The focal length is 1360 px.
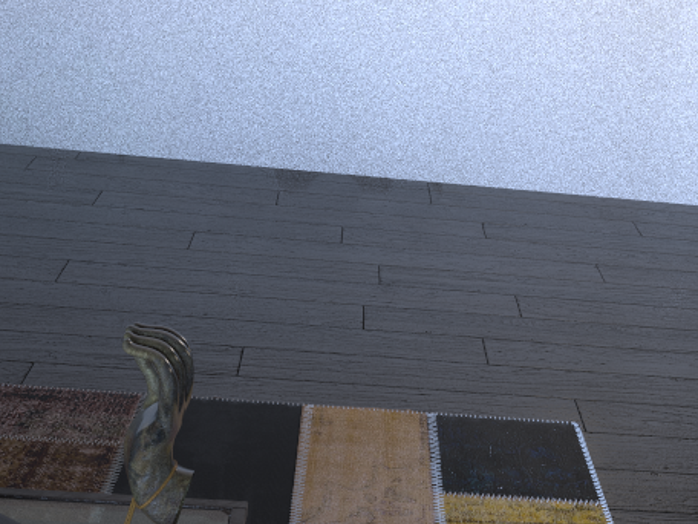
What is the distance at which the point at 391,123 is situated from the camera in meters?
4.18

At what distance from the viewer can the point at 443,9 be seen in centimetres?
407

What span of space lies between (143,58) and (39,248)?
99 cm

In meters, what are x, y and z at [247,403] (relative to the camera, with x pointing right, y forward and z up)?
(-0.18, 2.57, -0.26)

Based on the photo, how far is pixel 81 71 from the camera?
4.14m

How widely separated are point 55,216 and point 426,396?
132 cm

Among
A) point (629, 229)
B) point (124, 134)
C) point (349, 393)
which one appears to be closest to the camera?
point (349, 393)

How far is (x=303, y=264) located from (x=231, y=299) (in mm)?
320

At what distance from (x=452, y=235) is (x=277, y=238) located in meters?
0.49

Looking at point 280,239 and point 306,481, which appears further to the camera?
point 280,239

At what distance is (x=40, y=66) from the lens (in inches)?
163

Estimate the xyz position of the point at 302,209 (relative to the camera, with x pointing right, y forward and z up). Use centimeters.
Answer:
(-13, 383, 15)

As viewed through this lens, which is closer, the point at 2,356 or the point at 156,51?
the point at 2,356

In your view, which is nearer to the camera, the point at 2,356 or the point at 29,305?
the point at 2,356

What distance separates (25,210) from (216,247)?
0.53 meters

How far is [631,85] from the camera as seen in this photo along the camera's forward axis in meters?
4.13

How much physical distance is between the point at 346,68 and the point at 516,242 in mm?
830

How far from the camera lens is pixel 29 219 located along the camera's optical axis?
3539 mm

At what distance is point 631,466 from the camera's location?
2.45m

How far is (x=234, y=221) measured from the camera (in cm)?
367

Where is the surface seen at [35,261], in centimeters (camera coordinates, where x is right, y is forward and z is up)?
(-72, 325, 1)

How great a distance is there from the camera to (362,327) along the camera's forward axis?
9.87 ft

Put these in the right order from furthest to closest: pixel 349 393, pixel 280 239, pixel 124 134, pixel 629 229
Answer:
pixel 124 134
pixel 629 229
pixel 280 239
pixel 349 393
